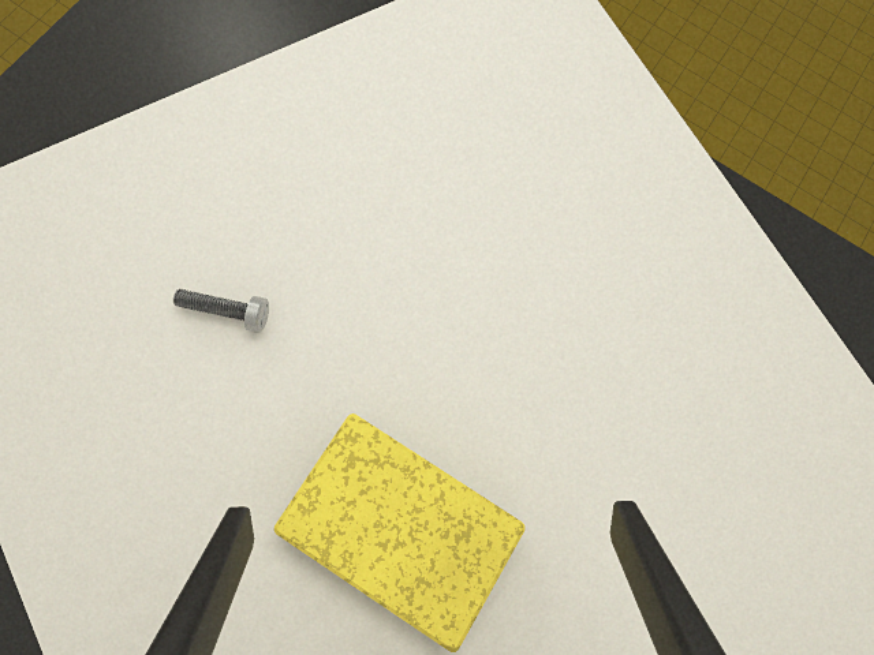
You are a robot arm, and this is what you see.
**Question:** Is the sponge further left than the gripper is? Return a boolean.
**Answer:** true

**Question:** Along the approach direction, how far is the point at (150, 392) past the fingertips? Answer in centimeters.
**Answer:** around 17.0 cm

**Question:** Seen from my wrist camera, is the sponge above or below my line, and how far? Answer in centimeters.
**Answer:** down 10.1 cm

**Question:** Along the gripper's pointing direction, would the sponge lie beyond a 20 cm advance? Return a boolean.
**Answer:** false

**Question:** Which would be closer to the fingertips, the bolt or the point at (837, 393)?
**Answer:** the bolt

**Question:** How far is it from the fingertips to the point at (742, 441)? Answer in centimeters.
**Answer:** around 25.4 cm

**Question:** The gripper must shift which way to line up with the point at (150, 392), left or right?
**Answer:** left

